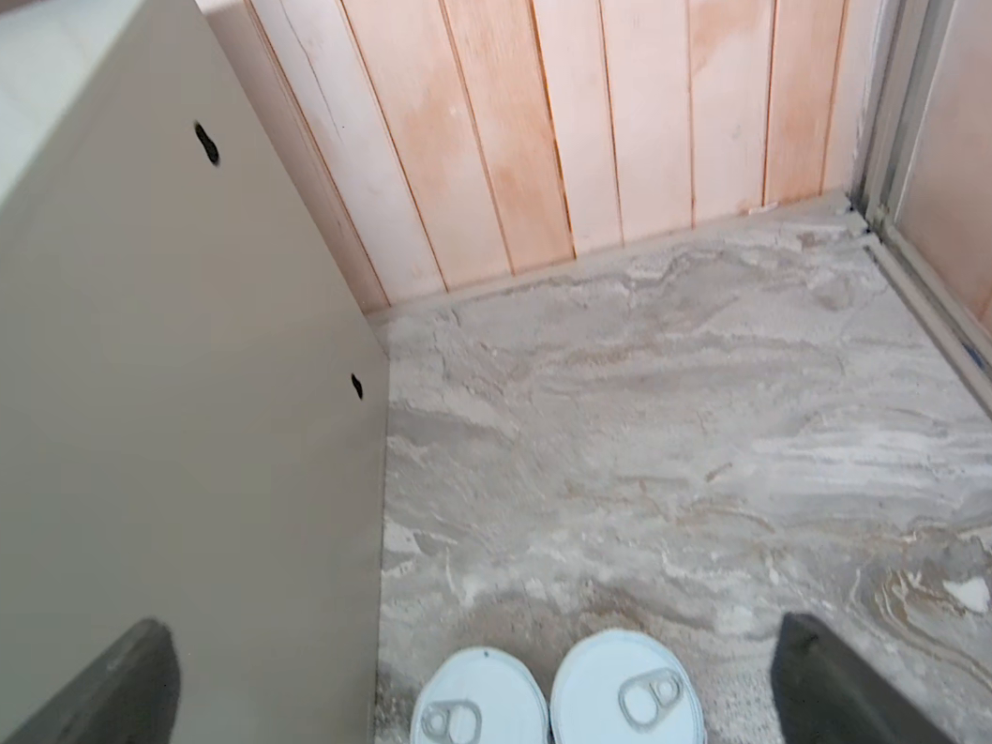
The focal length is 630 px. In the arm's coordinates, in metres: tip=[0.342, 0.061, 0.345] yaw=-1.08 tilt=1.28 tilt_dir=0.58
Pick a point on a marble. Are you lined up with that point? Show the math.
Marble: pixel (695, 444)
Going straight down, the gripper lands: below the picture
Offset right in the picture ~ 0.083 m
Offset up in the picture ~ 0.228 m
Picture right, in the arm's axes = (cos(yaw), sin(yaw)) = (cos(-1.08), sin(-1.08)) = (0.471, -0.882)
Picture up, in the arm's axes = (-sin(yaw), cos(yaw)) = (0.882, 0.471)
Move = offset right * picture right + offset up * picture up = 0.083 * (0.471, -0.882) + 0.228 * (0.882, 0.471) = (0.240, 0.034) m
Target = tip + move = (0.342, 0.061) + (0.240, 0.034) = (0.582, 0.095) m
Distance to move = sqrt(0.240**2 + 0.034**2) = 0.242 m
Lined up (within 0.02 m)? 0.242 >= 0.02, so no
